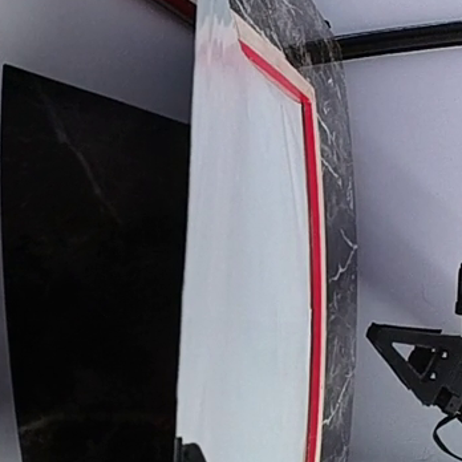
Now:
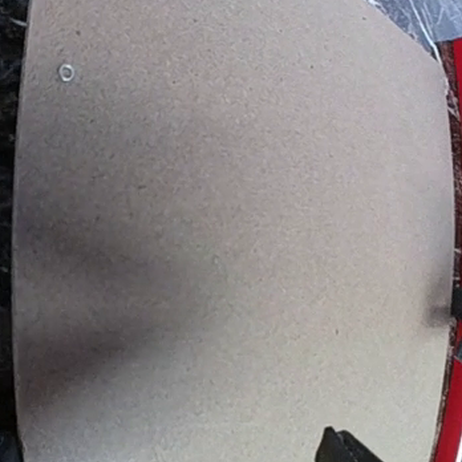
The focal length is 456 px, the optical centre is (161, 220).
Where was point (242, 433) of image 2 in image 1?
out of view
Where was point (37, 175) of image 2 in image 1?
out of view
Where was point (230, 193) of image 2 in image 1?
out of view
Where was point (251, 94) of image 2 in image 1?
out of view
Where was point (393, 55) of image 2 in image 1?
out of view
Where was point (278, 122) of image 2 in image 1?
out of view
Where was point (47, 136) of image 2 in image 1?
out of view
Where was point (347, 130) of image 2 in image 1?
out of view
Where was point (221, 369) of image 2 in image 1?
out of view
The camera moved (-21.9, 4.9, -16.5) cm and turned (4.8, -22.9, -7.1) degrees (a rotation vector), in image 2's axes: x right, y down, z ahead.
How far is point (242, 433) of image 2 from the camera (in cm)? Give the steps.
Same point in image 1: out of view, so can't triangulate
Depth ≈ 15.6 cm
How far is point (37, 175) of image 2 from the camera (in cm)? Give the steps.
Same point in image 1: out of view, so can't triangulate
Depth ≈ 11.7 cm
